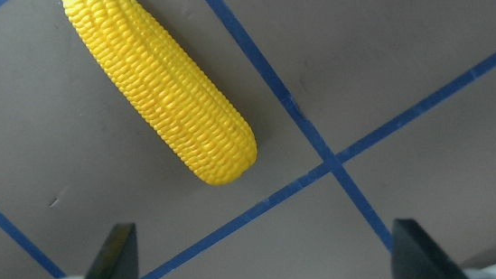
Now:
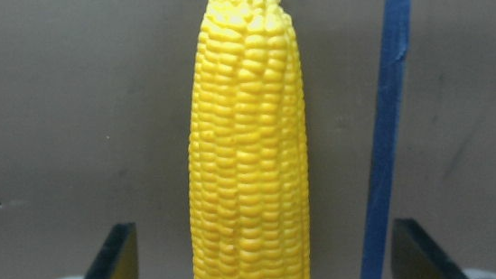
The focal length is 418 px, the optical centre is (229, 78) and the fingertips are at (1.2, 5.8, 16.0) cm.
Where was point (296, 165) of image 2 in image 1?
[163, 46]
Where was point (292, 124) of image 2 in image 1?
[144, 28]
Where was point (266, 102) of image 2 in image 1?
[120, 25]
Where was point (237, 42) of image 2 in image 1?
[83, 8]
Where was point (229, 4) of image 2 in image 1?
out of view
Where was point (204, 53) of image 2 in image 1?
[76, 26]
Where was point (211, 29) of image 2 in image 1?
[69, 11]
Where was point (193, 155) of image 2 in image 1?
[113, 80]
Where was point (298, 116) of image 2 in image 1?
[147, 22]
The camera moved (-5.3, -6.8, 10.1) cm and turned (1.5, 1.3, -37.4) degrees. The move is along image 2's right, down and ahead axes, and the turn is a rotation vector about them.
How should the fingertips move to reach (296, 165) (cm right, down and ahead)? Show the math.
Same point in image 1: (163, 46)
Lens distortion: small
Without the rotation = (163, 46) rotated by (-1.5, -1.3, 37.4) degrees = (184, 20)
Parallax in y = 20 - 165 = -145 px
Pixels from centre = 20 - 78 = -58 px
Depth = (focal length * move down - pixels from centre * move ahead) / parallax = (418 * (-6.8) - (-58) * 10.1) / (-145) = (-2842.4 - (-585.8)) / (-145) = -2256.6 / (-145) = 15.6 cm
Right of the camera = (x - centre x) * depth / focal length = (296 - 229) * 15.6 / 418 = 2.5 cm
Down from the camera = (y - centre y) * depth / focal length = (165 - 78) * 15.6 / 418 = 3.2 cm
From the fingertips = (right, down, depth) - fingertips = (2.5, 3.2, 15.6) - (1.2, 5.8, 16.0) = (1.3, -2.6, -0.4) cm
Would the fingertips close on that exact spot? no
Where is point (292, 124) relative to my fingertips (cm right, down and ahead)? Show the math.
Same point in image 1: (144, 28)
Lens distortion: small
Without the rotation = (144, 28) rotated by (-1.5, -1.3, 37.4) degrees = (180, -6)
Parallax in y = -6 - 124 = -130 px
Pixels from centre = -6 - 78 = -84 px
Depth = (focal length * move down - pixels from centre * move ahead) / parallax = (418 * (-6.8) - (-84) * 10.1) / (-130) = (-2842.4 - (-848.4)) / (-130) = -1994 / (-130) = 15.3 cm
Right of the camera = (x - centre x) * depth / focal length = (292 - 229) * 15.3 / 418 = 2.3 cm
Down from the camera = (y - centre y) * depth / focal length = (124 - 78) * 15.3 / 418 = 1.7 cm
From the fingertips = (right, down, depth) - fingertips = (2.3, 1.7, 15.3) - (1.2, 5.8, 16.0) = (1.1, -4.1, -0.7) cm
Would the fingertips close on that exact spot? no
